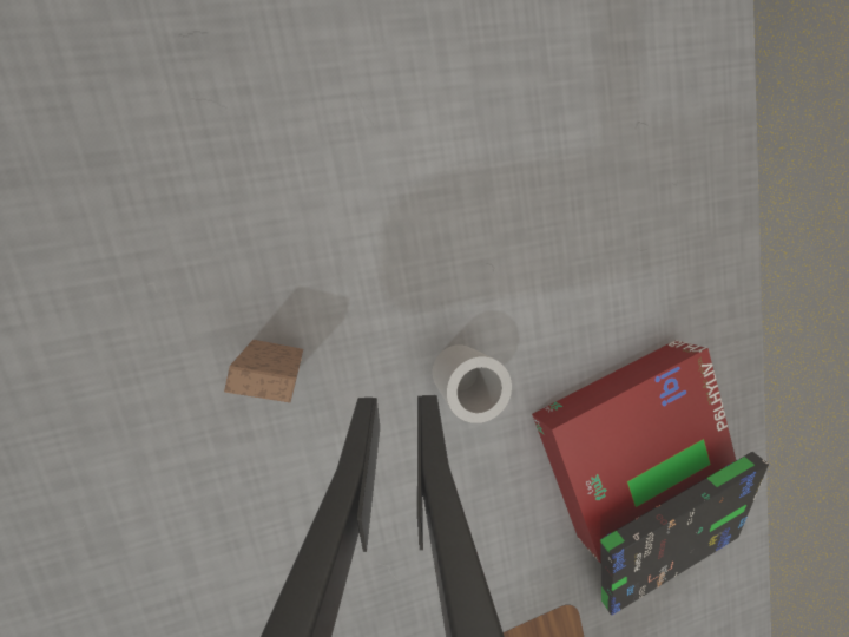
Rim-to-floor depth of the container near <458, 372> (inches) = 1.1 inches
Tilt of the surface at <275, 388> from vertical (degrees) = 90 deg
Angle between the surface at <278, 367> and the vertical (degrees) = 0 deg
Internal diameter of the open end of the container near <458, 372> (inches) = 0.9 inches
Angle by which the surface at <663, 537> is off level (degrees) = 24 deg
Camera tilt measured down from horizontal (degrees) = 75 deg
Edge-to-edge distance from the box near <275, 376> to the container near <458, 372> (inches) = 2.6 inches
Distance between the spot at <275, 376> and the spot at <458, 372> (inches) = 3.1 inches
